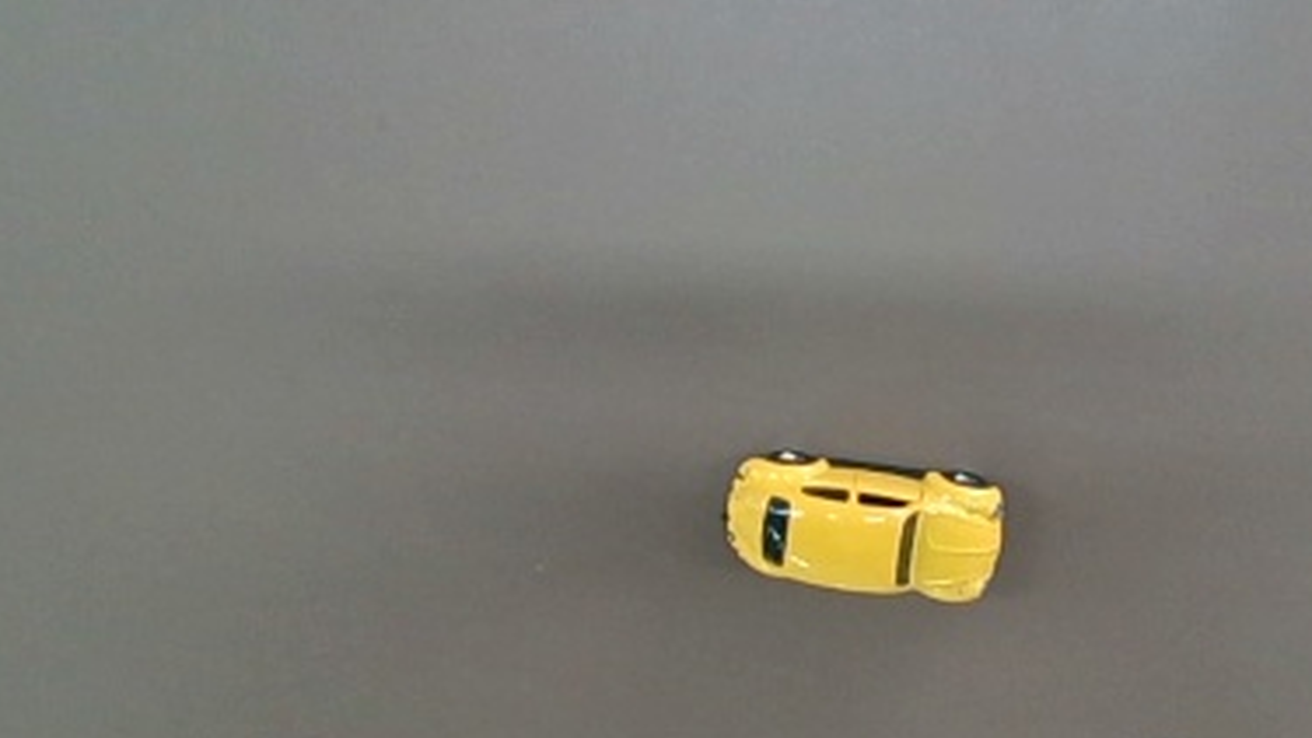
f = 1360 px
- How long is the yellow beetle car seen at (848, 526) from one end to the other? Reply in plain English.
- close to 104 mm
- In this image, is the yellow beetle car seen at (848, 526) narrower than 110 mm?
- yes
